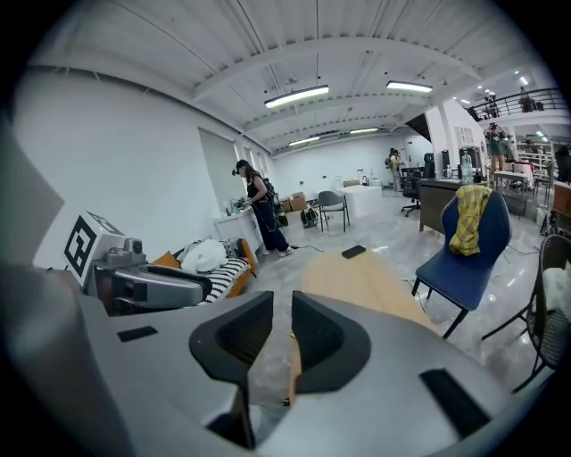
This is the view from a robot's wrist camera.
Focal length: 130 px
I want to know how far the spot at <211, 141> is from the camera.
Somewhere near 2.06 m.
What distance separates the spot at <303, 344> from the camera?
It's roughly 0.09 m from the lens.
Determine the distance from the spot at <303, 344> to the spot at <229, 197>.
Estimated: 2.69 m.
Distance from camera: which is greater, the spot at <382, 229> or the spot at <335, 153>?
Looks like the spot at <335, 153>.
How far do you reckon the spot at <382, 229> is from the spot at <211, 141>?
My estimate is 3.38 m.
